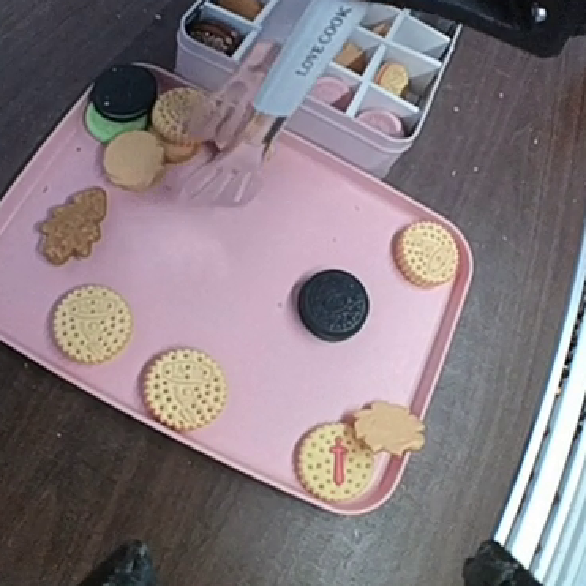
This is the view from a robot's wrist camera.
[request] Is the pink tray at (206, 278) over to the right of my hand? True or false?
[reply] false
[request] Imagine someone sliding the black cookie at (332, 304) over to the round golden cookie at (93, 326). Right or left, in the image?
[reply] left
